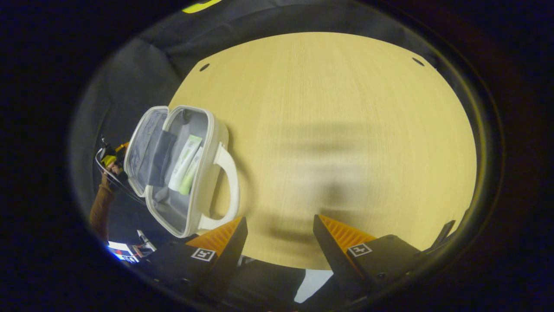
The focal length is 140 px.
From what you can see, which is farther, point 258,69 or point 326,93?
point 258,69

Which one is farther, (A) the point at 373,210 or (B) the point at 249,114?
(B) the point at 249,114

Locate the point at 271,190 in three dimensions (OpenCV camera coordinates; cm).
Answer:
(-1.0, 5.6, 21.3)

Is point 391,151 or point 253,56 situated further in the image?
point 253,56

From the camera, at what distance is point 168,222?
0.759ft

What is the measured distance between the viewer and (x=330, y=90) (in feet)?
0.71

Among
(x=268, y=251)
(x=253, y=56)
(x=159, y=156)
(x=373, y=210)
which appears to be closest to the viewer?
(x=373, y=210)

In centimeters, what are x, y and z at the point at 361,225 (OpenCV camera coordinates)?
(12.6, 11.3, 15.8)

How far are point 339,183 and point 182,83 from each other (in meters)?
0.76

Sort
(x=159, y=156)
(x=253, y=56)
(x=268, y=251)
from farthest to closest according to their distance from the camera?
1. (x=253, y=56)
2. (x=159, y=156)
3. (x=268, y=251)

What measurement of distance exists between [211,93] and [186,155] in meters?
0.21

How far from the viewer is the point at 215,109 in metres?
0.30

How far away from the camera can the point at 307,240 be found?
7.08 inches

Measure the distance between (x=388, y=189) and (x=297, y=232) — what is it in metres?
0.16

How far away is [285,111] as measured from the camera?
9.23 inches

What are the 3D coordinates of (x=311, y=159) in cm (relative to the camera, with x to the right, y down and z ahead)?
(5.1, -0.1, 20.4)

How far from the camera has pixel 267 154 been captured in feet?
0.74

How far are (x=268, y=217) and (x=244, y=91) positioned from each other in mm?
301

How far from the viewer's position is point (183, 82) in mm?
445

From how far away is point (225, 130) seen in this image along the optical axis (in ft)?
0.74

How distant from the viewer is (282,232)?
19.4 cm

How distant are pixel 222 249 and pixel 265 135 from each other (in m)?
0.20

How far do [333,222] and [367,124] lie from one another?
0.18 meters
